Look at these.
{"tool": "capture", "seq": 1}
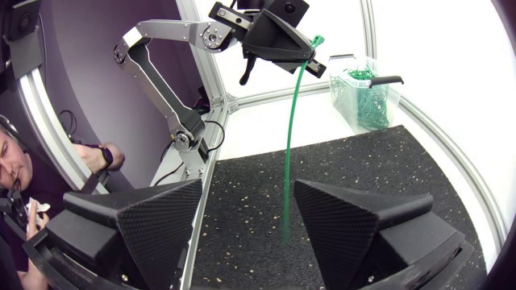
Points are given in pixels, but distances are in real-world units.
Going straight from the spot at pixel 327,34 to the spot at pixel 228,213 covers 75.4 cm.
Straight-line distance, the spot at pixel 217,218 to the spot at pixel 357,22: 89.2 cm.
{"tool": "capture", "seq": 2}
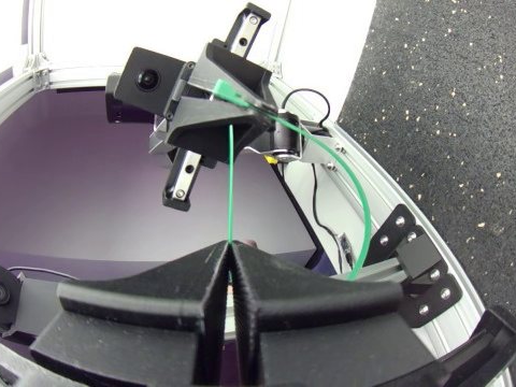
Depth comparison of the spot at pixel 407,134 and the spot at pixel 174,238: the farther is the spot at pixel 174,238.
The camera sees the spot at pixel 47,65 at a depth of 43.2 cm.
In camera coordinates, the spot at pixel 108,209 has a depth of 138.1 cm.
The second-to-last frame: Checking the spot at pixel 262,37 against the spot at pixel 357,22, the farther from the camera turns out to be the spot at pixel 357,22.
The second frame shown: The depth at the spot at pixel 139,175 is 171.2 cm.
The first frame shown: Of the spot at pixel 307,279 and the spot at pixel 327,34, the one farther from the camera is the spot at pixel 327,34.
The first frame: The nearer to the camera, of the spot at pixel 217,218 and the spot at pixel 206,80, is the spot at pixel 217,218.
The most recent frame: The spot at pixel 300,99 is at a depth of 54.8 cm.
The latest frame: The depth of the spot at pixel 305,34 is 53.8 cm.
